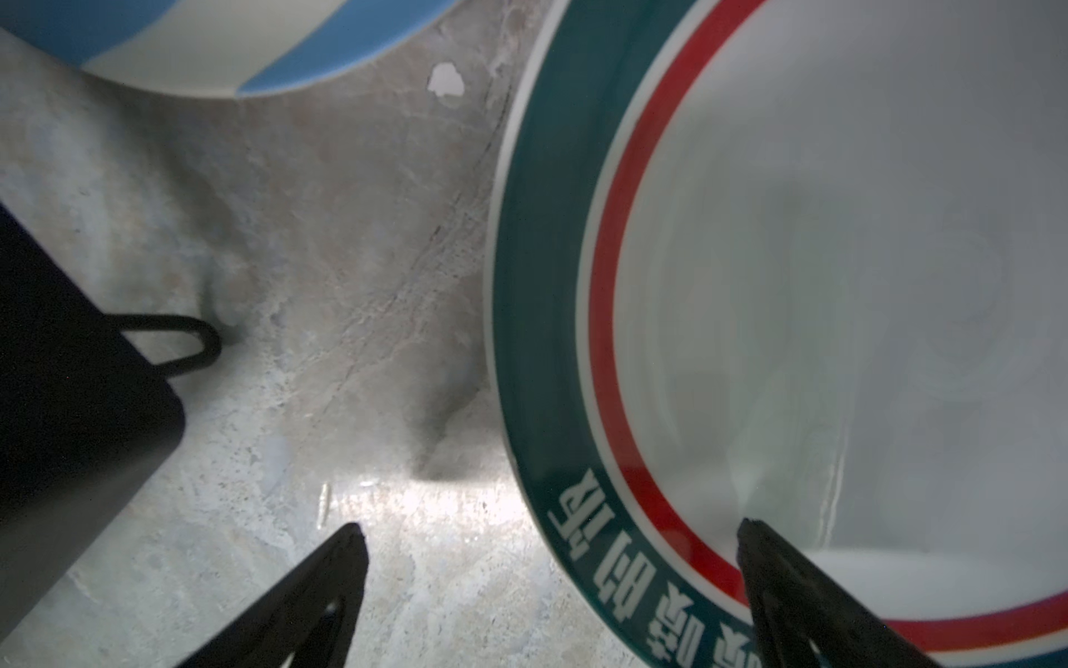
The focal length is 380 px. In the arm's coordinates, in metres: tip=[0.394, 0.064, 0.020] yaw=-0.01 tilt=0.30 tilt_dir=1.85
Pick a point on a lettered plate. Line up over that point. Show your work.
Lettered plate: at (776, 270)
Spot straight below the gripper: (549, 509)
Offset right in the image ≈ 0.054 m
Offset up in the image ≈ 0.063 m
Image right, in the arm's axes = (cos(yaw), sin(yaw)) = (cos(-0.01), sin(-0.01)) = (1.000, -0.010)
Image up, in the arm's axes = (-sin(yaw), cos(yaw)) = (0.010, 1.000)
Move = offset right × image right + offset up × image up = 0.054 × (1.000, -0.010) + 0.063 × (0.010, 1.000) = (0.055, 0.062) m
Goal = tip + move = (0.394, 0.064) + (0.055, 0.062) = (0.449, 0.126) m
Distance to move = √(0.055² + 0.062²) = 0.083 m
Lined up before moving (within 0.02 m)? 0.083 ≥ 0.02, so no
